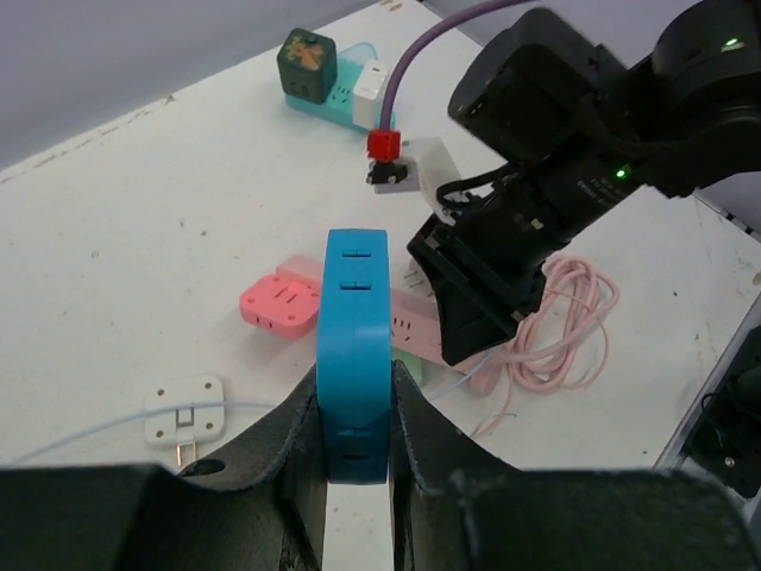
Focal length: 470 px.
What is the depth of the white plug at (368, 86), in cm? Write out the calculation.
Actual size ≈ 7.6 cm
Edge pixels: (359, 125), (376, 59)
Size in pixels = √((376 − 359)² + (125 − 59)²) = 68 px
Depth = focal length × actual size / size in pixels = 470 × 7.6 / 68 = 52.5 cm
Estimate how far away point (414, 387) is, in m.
0.117
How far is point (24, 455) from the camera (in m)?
0.378
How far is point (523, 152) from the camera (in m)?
0.257
